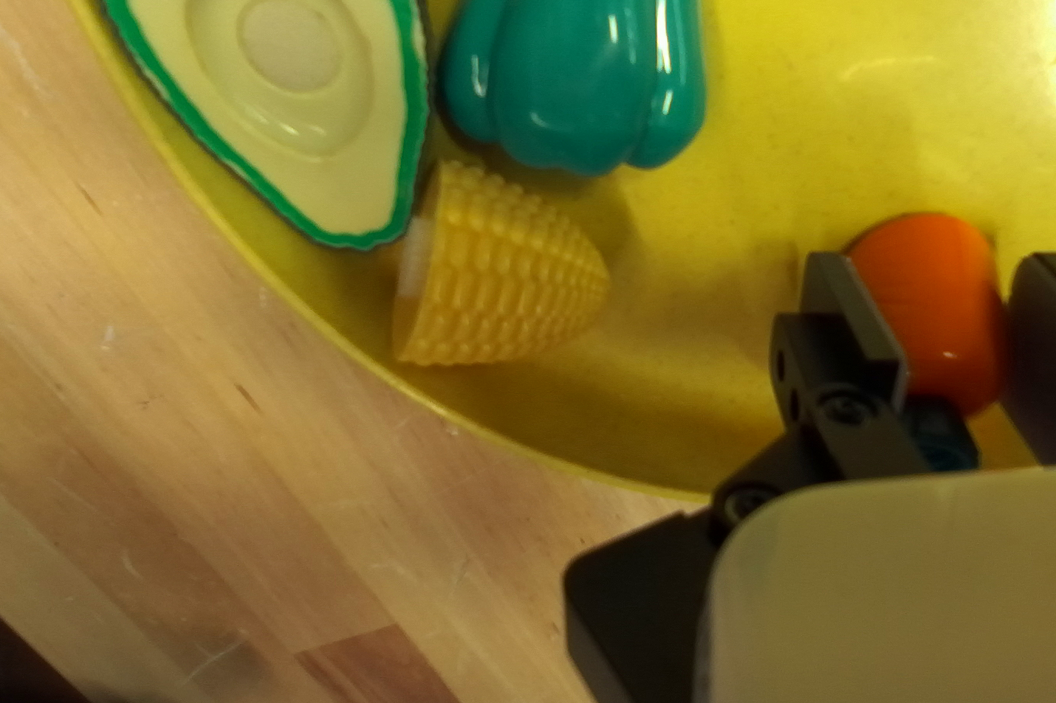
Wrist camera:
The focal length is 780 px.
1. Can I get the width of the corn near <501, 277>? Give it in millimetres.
40 millimetres
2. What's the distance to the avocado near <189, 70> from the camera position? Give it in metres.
0.126 metres
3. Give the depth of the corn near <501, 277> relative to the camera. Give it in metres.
0.135 metres
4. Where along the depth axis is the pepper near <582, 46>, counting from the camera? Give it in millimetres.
124 millimetres
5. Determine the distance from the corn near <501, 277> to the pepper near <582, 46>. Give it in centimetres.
4.0 centimetres
